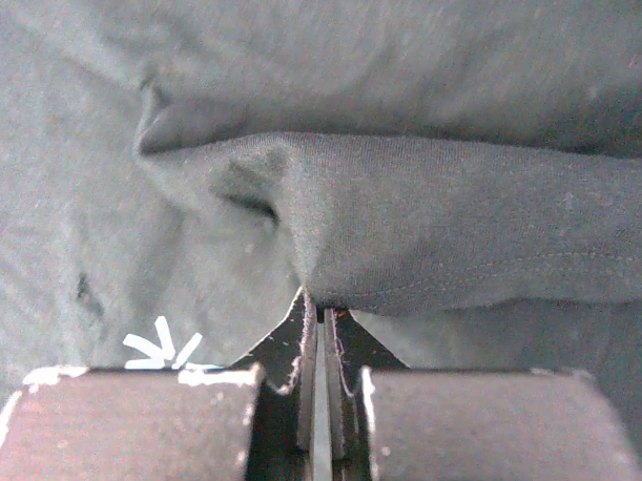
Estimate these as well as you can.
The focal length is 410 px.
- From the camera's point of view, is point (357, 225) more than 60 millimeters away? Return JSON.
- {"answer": true}
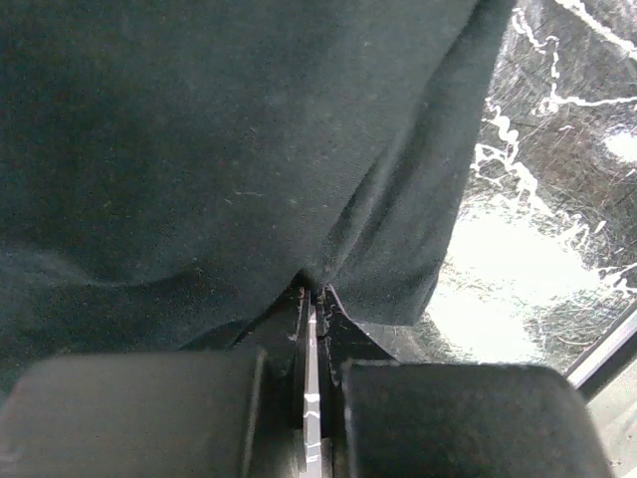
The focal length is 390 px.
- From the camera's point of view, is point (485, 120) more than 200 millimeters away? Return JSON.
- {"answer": false}
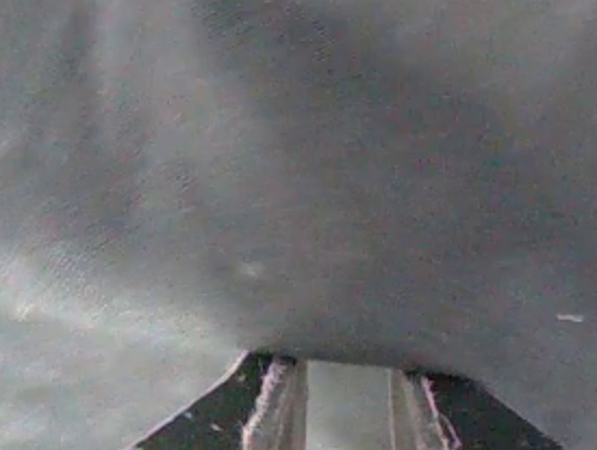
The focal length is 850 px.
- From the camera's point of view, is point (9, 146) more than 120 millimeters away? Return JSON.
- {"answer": true}
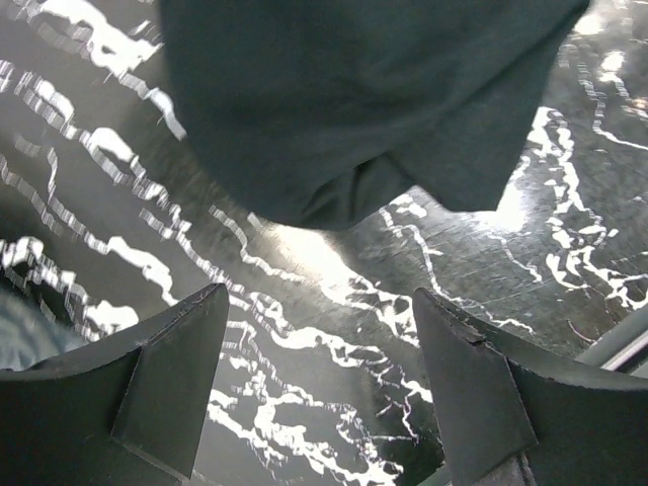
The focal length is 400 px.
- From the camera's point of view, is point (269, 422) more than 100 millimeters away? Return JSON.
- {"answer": true}
